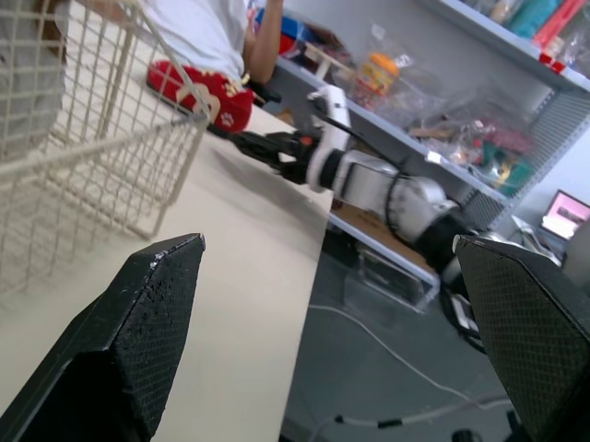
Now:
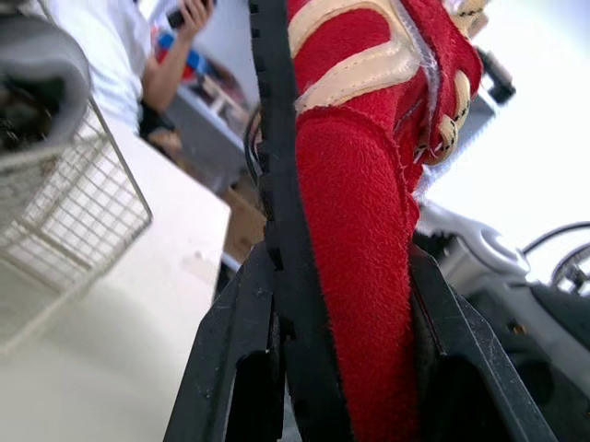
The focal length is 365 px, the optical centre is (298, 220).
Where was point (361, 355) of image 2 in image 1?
moved
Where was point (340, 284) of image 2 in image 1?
moved
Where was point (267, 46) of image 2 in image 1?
moved
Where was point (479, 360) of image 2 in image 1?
on the gripper
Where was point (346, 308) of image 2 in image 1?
moved
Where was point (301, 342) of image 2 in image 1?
moved
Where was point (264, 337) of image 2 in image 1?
on the gripper
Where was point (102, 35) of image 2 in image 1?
[199, 15]
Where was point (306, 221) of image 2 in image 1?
moved
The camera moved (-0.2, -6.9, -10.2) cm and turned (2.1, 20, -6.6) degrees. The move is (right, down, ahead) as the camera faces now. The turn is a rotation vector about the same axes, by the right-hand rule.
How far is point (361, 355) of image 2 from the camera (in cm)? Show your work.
Same point in image 1: it moved, so can't triangulate
Depth: about 6.0 cm
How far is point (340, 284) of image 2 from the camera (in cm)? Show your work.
Same point in image 1: it moved, so can't triangulate
Depth: about 6.2 cm
